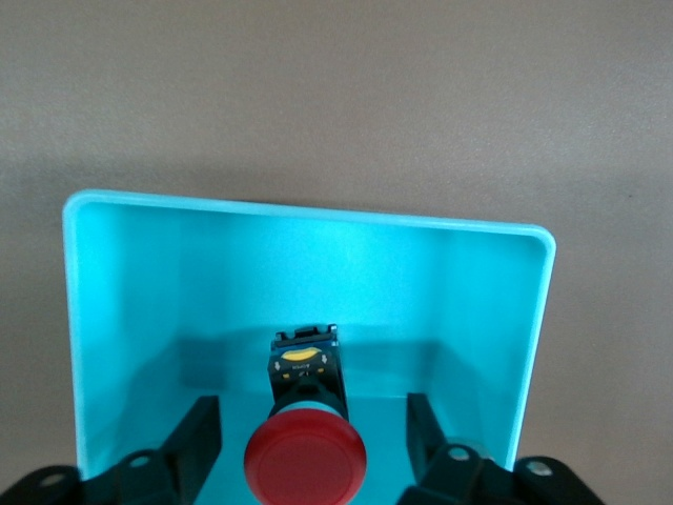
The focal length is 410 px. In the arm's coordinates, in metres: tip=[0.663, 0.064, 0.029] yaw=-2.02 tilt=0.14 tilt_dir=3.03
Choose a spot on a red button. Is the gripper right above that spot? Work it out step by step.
Red button: at (305, 461)
Where the gripper would land: (314, 411)
Error right in the image ≈ -0.002 m
Error up in the image ≈ 0.013 m, after correcting for the viewing angle (in raw pixels, the point is below the landing spot)
Image right, in the arm's axes = (cos(yaw), sin(yaw)) = (cos(-2.02), sin(-2.02)) = (-0.434, -0.901)
Image up, in the arm's axes = (-sin(yaw), cos(yaw)) = (0.901, -0.434)
Move = error right · image right + error up · image up = -0.002 · (-0.434, -0.901) + 0.013 · (0.901, -0.434) = (0.013, -0.004) m
New position = tip + move = (0.663, 0.064) + (0.013, -0.004) = (0.676, 0.060) m
Distance to move = √(0.013² + (-0.004)²) = 0.014 m
Lined up (within 0.02 m)? 0.014 < 0.02, so yes
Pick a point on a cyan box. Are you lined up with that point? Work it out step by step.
Cyan box: at (526, 316)
Where the gripper would land: (314, 411)
Error right in the image ≈ 0.070 m
Error up in the image ≈ 0.049 m
Image right, in the arm's axes = (cos(yaw), sin(yaw)) = (cos(-2.02), sin(-2.02)) = (-0.434, -0.901)
Image up, in the arm's axes = (-sin(yaw), cos(yaw)) = (0.901, -0.434)
Move = error right · image right + error up · image up = 0.070 · (-0.434, -0.901) + 0.049 · (0.901, -0.434) = (0.014, -0.084) m
New position = tip + move = (0.663, 0.064) + (0.014, -0.084) = (0.677, -0.020) m
Distance to move = √(0.014² + (-0.084)²) = 0.085 m
Lined up (within 0.02 m)? 0.085 ≥ 0.02, so no
